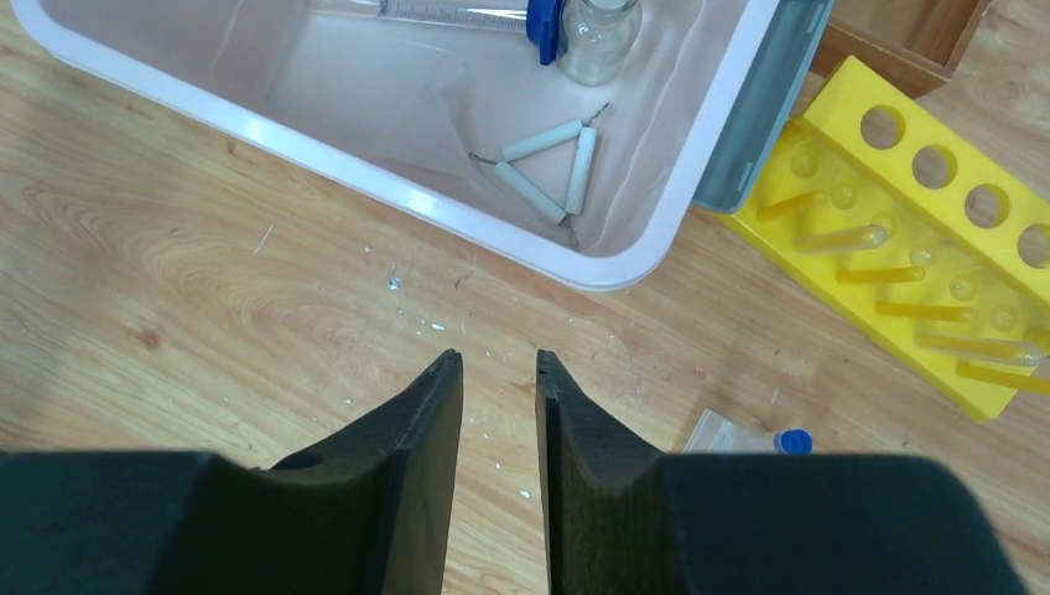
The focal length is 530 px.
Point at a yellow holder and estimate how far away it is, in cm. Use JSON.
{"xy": [946, 263], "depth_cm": 33.3}
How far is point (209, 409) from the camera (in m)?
0.36
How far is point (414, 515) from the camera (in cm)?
8.2
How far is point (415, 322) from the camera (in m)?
0.36
